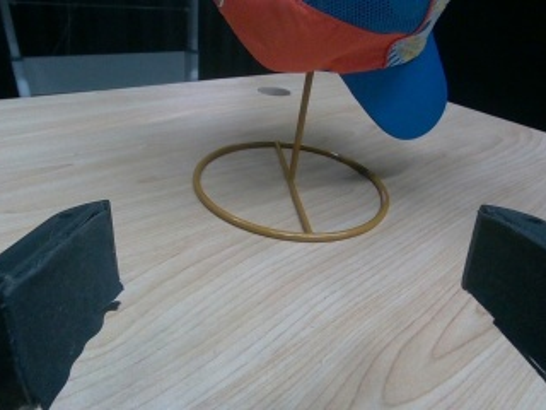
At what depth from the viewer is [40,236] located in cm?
6.9

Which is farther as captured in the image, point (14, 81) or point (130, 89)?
point (14, 81)

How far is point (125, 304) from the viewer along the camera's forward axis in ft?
0.605

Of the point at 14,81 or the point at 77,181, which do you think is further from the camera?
the point at 14,81

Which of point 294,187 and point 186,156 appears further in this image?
point 186,156

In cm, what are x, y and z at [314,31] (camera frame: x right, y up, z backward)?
(2.3, 9.6, -20.6)

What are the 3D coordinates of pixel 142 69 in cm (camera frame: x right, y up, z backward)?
(-61.6, 63.9, -171.3)

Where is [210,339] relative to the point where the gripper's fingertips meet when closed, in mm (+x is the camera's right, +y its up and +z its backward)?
(-34, -56, -60)

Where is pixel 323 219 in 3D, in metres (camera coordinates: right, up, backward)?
(0.036, -0.011, -0.273)

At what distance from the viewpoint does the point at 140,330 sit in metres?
0.173

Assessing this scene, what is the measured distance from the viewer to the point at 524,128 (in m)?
0.536

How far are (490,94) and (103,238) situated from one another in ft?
4.946

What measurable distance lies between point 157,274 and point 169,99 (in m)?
0.325

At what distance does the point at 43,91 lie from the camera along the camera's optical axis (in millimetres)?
1492

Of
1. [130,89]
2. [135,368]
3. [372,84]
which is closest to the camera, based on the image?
[135,368]

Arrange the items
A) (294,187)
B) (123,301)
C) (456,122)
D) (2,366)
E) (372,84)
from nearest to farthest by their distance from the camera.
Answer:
(2,366) → (123,301) → (372,84) → (294,187) → (456,122)

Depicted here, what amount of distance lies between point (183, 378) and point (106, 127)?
0.299 meters

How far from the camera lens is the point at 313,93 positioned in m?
0.572

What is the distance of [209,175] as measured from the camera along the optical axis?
0.311m

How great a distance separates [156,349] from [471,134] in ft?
1.555

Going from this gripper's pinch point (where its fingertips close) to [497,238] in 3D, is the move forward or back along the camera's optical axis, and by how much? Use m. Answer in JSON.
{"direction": "back", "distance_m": 0.032}

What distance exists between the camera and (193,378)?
156mm

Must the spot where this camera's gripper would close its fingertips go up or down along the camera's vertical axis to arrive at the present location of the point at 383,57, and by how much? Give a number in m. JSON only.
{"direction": "up", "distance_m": 0.103}

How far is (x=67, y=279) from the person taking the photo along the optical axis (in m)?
0.069

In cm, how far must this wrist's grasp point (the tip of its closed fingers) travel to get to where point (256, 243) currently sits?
12.8

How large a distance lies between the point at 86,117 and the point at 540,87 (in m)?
1.314

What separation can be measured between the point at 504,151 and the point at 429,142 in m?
0.091
